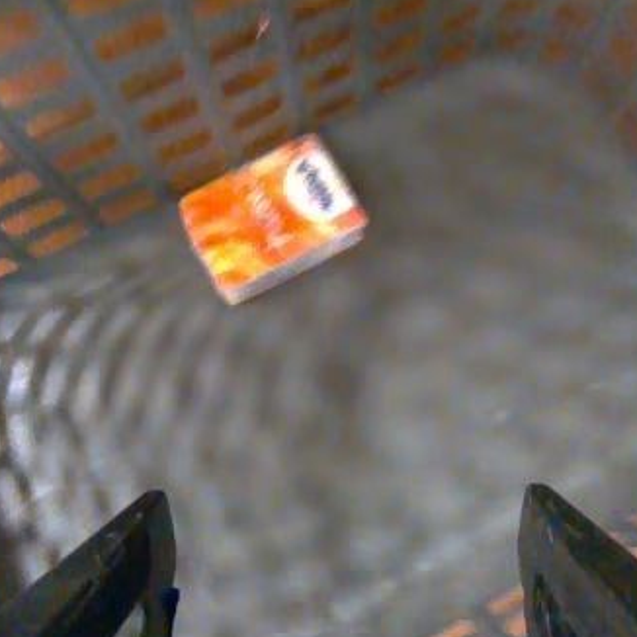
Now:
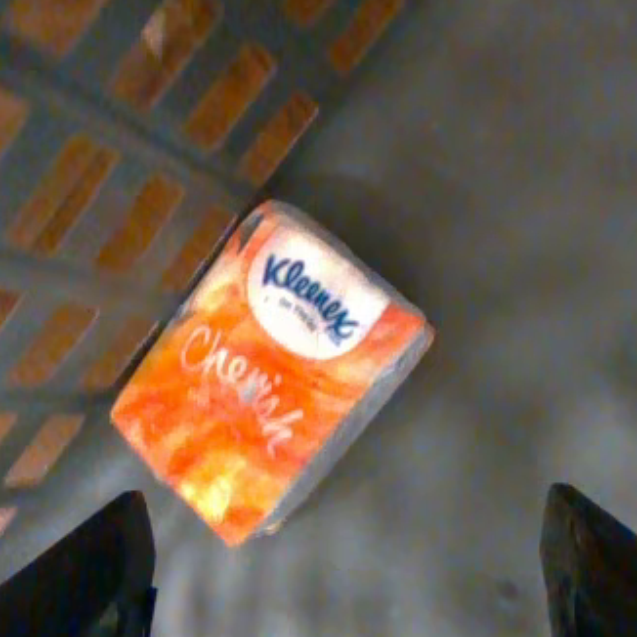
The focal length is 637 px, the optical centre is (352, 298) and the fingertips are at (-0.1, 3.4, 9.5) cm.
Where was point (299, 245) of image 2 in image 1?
[321, 161]
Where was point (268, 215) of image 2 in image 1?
[312, 140]
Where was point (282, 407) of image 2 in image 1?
[283, 231]
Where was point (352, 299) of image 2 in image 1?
[338, 196]
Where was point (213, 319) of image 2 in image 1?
[261, 177]
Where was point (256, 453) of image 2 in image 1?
[258, 248]
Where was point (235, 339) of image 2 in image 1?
[269, 191]
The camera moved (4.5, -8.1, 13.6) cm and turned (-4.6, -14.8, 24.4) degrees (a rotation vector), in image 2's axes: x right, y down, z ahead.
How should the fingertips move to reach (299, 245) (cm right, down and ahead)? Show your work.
Match in image 1: (321, 161)
Lens distortion: small
Without the rotation = (321, 161) rotated by (4.6, 14.8, -24.4) degrees = (416, 97)
Disparity in y = 97 - 245 = -148 px
Pixels from centre = 97 - 298 = -201 px
Depth = (focal length * move down - pixels from centre * move ahead) / disparity = (637 * (-8.1) - (-201) * 13.6) / (-148) = (-5159.7 - (-2733.6)) / (-148) = -2426.1 / (-148) = 16.4 cm
Right of the camera = (x - centre x) * depth / focal length = (299 - 352) * 16.4 / 637 = -1.4 cm
Down from the camera = (y - centre y) * depth / focal length = (245 - 298) * 16.4 / 637 = -1.4 cm
Offset = (right, down, depth) - fingertips = (-1.4, -1.4, 16.4) - (-0.1, 3.4, 9.5) = (-1.3, -4.8, 6.9) cm
Between the fingers? no
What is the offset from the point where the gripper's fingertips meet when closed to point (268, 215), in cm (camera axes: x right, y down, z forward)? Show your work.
Match in image 1: (312, 140)
Lens distortion: small
Without the rotation = (312, 140) rotated by (4.6, 14.8, -24.4) degrees = (399, 82)
Disparity in y = 82 - 215 = -133 px
Pixels from centre = 82 - 298 = -216 px
Depth = (focal length * move down - pixels from centre * move ahead) / disparity = (637 * (-8.1) - (-216) * 13.6) / (-133) = (-5159.7 - (-2937.6)) / (-133) = -2222.1 / (-133) = 16.7 cm
Right of the camera = (x - centre x) * depth / focal length = (268 - 352) * 16.7 / 637 = -2.2 cm
Down from the camera = (y - centre y) * depth / focal length = (215 - 298) * 16.7 / 637 = -2.2 cm
Offset = (right, down, depth) - fingertips = (-2.2, -2.2, 16.7) - (-0.1, 3.4, 9.5) = (-2.1, -5.6, 7.2) cm
Between the fingers? no
